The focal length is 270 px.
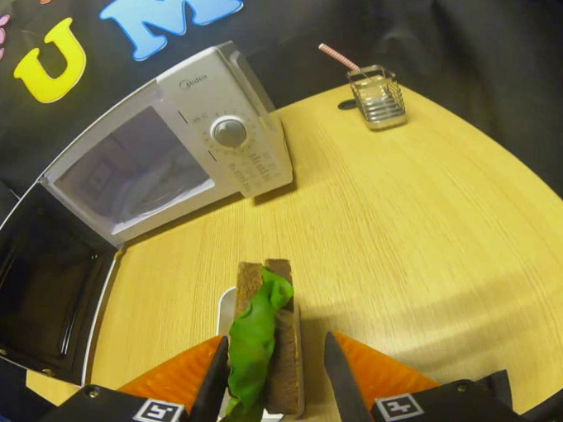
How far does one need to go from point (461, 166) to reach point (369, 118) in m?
0.195

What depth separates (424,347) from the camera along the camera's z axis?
18.0 centimetres

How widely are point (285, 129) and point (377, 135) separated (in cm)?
24.2

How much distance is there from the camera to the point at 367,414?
59 millimetres

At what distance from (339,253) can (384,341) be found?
0.125m

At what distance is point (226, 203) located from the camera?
0.472 metres

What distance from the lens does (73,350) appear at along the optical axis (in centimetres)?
31.0

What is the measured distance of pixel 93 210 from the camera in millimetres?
449

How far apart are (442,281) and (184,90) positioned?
1.183 ft

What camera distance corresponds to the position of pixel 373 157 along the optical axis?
410 millimetres

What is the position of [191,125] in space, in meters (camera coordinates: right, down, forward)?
(-0.111, -0.125, 0.310)

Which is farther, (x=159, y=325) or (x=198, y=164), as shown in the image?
(x=198, y=164)

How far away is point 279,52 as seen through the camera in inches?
24.53

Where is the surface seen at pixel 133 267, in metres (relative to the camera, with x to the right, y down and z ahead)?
(-0.279, 0.119, 0.446)

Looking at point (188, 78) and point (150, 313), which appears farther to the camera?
point (150, 313)

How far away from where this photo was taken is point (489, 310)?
0.573 ft

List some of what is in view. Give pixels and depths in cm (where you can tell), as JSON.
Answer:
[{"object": "lettuce leaf", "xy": [252, 348]}, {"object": "table", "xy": [442, 235], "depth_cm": 25.6}, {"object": "small white plate", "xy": [227, 310]}]

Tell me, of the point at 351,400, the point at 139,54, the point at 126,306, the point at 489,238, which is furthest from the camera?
the point at 139,54
